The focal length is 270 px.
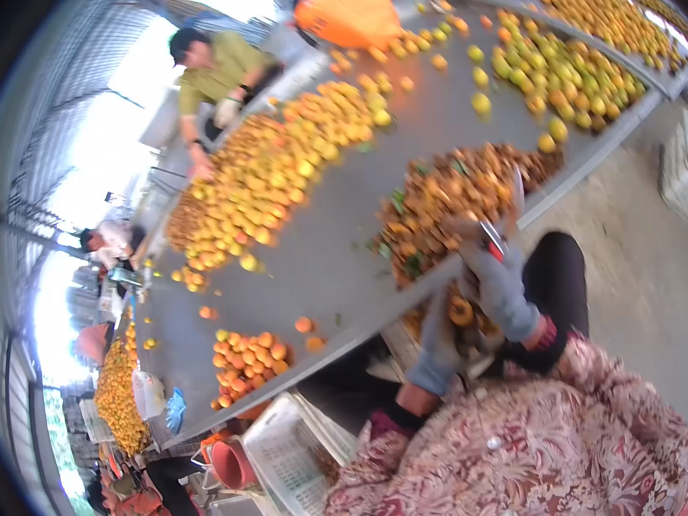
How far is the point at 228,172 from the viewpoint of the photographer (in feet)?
2.920

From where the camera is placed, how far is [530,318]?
22.6cm

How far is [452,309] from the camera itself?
31.8 centimetres

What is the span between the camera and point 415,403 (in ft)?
0.947

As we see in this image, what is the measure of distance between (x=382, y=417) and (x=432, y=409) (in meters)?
0.068

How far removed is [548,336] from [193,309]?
1.057 metres

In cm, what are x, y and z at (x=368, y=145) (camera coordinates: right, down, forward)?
(5.4, -27.3, 59.7)

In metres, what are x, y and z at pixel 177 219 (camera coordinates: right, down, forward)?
(-0.761, -0.183, 1.028)

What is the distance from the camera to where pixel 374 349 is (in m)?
0.695

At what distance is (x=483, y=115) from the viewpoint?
0.472m

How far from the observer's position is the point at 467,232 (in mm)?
242

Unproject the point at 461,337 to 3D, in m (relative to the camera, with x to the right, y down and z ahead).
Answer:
(0.149, 0.101, 0.305)

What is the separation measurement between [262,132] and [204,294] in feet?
2.001

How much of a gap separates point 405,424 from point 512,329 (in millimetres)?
175

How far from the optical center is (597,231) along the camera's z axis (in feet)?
1.780

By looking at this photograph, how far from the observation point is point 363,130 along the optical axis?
602 mm
